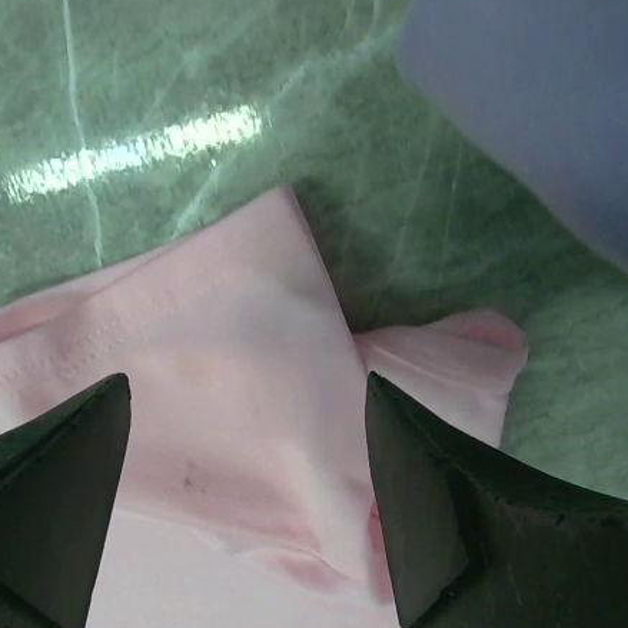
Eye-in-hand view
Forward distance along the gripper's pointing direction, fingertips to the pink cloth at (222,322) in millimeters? Approx. 41mm.
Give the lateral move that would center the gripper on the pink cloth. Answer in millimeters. Looks like 9mm left.
